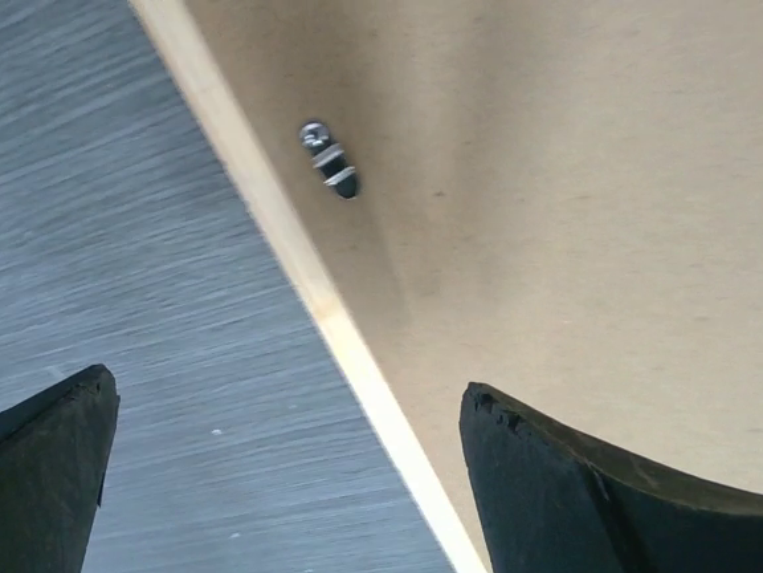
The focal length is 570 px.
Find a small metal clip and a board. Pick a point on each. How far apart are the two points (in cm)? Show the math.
Small metal clip: at (330, 159), depth ≈ 16.3 cm
Board: at (603, 199), depth ≈ 16.5 cm
Gap in the image plane ≈ 8.0 cm
Depth gap = 16.5 - 16.3 = 0.2 cm
Distance = √(gap in the image plane² + depth gap²) = √(8.0² + 0.2²) = 8.0 cm
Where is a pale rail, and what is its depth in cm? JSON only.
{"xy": [270, 219], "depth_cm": 16.7}
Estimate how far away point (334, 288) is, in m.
0.185
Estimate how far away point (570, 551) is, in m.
0.090
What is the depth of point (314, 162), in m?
0.164
